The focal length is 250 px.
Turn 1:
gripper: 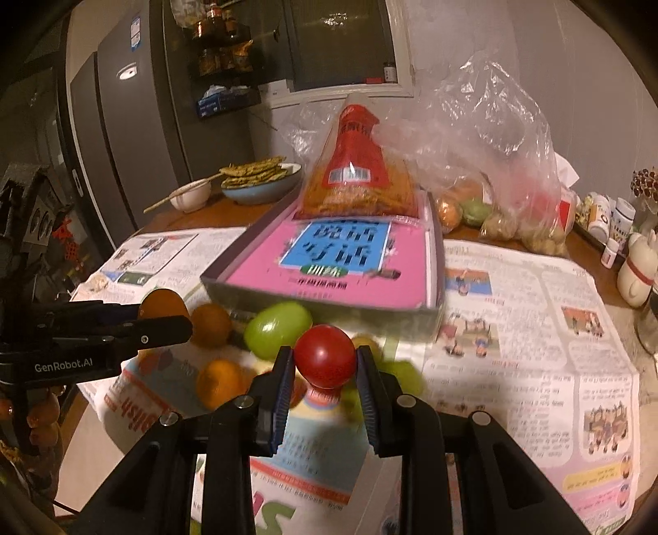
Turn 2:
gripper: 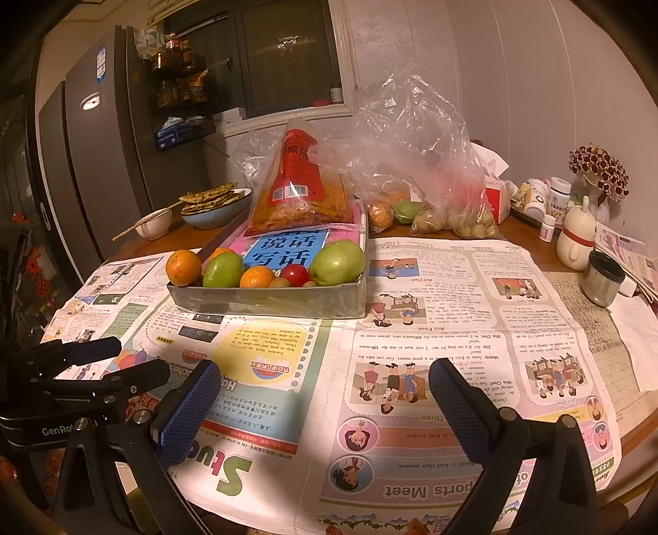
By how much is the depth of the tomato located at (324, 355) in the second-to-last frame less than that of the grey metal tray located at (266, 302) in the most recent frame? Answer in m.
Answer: 0.132 metres
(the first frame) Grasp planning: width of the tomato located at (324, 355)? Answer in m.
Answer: 0.029 metres
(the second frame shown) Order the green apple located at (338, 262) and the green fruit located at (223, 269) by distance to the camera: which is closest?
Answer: the green apple
